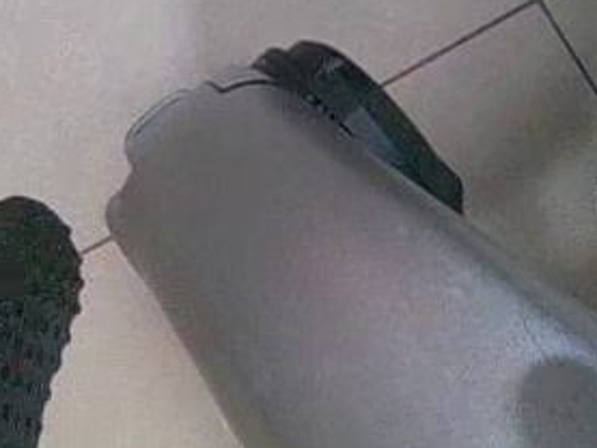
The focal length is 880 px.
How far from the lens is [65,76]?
58.0 cm

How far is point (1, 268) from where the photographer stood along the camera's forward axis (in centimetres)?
8.2

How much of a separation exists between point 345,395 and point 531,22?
1.623ft

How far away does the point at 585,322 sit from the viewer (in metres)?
0.137

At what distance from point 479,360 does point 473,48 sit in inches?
18.85

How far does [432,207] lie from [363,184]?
1.5 cm

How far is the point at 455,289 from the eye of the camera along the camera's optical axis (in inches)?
5.66

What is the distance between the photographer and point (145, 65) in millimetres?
580

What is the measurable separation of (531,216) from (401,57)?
13.5cm

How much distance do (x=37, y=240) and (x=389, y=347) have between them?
0.214 ft

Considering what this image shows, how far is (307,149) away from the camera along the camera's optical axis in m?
0.192

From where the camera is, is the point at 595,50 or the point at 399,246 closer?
the point at 399,246

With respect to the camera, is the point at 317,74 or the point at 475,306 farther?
the point at 317,74

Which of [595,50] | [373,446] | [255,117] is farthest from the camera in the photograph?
[595,50]

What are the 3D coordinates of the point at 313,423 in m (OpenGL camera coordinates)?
(0.002, -0.031, -0.141)

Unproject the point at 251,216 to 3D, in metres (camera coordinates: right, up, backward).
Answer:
(-0.010, 0.002, -0.177)

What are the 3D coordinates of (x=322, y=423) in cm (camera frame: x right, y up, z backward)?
(0.4, -3.1, -14.0)

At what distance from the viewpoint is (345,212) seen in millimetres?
166

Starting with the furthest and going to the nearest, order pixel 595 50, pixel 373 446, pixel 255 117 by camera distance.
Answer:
pixel 595 50
pixel 255 117
pixel 373 446

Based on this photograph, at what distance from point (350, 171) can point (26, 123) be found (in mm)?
446

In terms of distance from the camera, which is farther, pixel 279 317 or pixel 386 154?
pixel 386 154

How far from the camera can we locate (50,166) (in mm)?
578

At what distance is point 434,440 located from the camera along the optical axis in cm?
12.8
